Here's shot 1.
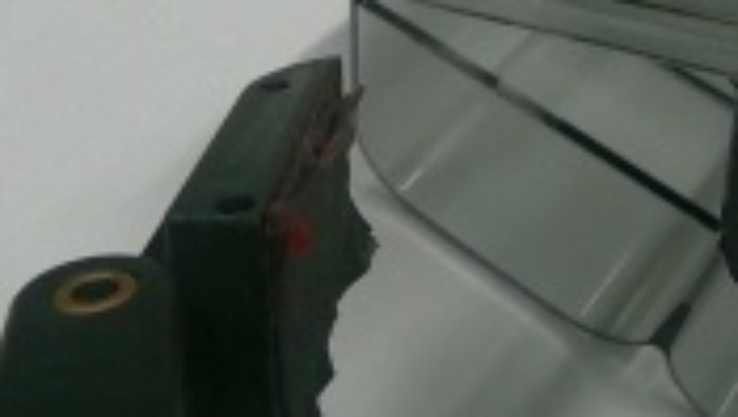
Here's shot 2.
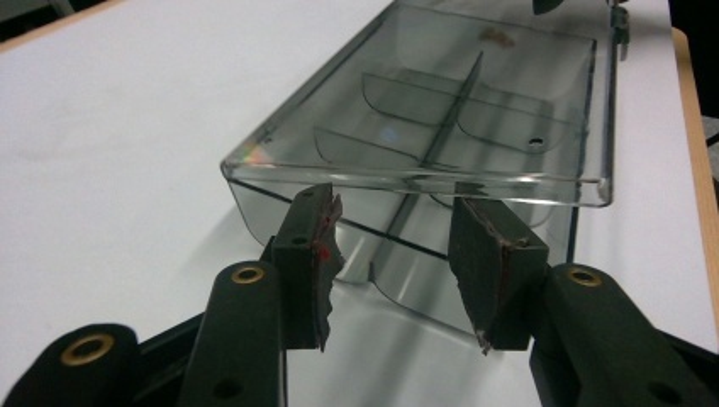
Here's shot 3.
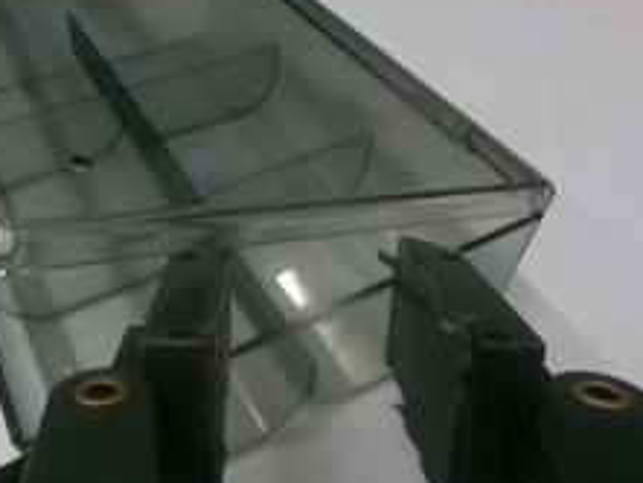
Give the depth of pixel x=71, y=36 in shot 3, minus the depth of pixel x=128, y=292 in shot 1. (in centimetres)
16.7
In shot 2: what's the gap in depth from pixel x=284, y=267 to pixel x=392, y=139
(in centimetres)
14.5
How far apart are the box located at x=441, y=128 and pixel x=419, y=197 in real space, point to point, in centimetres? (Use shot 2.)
6.4
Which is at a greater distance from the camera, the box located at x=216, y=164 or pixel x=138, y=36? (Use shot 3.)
pixel x=138, y=36
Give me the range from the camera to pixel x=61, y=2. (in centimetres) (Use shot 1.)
18.5
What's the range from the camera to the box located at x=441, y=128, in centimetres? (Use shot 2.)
22.3
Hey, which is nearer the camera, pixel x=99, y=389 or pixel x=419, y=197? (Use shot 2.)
pixel x=99, y=389
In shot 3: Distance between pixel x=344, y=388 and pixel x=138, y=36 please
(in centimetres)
17.6
